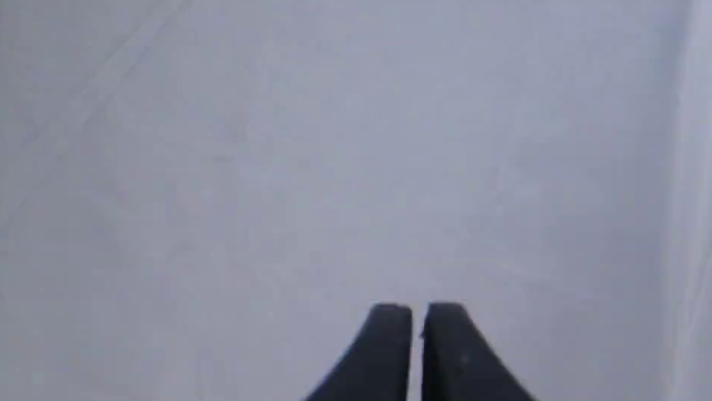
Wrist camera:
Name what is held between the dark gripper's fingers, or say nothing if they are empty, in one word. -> Nothing
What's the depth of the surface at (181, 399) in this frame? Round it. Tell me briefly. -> The depth of the surface at (181, 399) is 65 cm.
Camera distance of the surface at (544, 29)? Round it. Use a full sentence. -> From the viewpoint of this photo, the surface at (544, 29) is 65 cm away.
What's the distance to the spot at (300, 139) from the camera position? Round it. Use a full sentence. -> From the lens, the spot at (300, 139) is about 65 cm away.
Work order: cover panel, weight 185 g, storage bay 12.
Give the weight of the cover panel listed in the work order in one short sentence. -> The cover panel weighs 185 g.
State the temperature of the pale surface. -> Can't tell from the photo.
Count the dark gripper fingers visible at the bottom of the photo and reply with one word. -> Two
